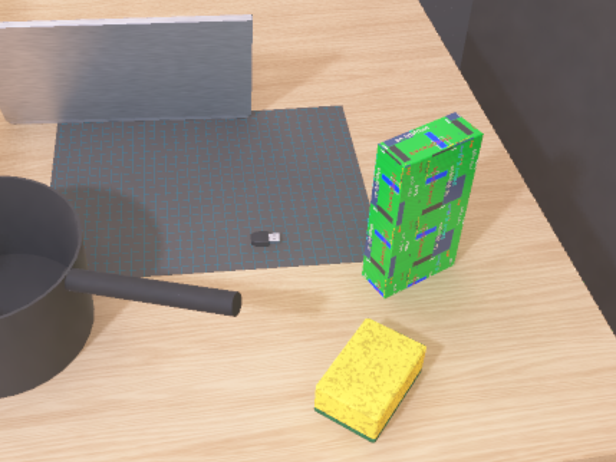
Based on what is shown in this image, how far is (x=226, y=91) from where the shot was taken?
42.58 inches

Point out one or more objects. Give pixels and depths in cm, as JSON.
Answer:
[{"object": "laptop", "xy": [117, 68], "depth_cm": 101.9}, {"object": "box", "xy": [420, 203], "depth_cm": 85.4}, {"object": "sponge", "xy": [369, 379], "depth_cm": 81.1}]

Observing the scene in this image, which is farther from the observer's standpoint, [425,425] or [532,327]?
[532,327]

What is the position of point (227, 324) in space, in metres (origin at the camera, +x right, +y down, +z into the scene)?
(-0.083, 0.097, 0.897)

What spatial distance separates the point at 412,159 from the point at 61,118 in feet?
1.711

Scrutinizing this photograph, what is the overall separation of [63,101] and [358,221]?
40.1 centimetres

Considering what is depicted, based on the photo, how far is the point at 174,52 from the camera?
39.33 inches

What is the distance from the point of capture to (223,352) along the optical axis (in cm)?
87.2

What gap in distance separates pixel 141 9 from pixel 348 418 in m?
0.795

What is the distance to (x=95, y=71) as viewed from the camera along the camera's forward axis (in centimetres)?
102.1

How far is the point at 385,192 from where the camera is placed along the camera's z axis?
0.848 m

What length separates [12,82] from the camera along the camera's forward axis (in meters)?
1.029

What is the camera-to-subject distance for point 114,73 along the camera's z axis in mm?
1029

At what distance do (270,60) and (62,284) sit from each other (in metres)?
0.572

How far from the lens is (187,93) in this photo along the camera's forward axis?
108.1 centimetres

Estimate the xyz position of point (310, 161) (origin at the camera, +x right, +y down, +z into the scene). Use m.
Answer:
(0.003, -0.087, 1.085)
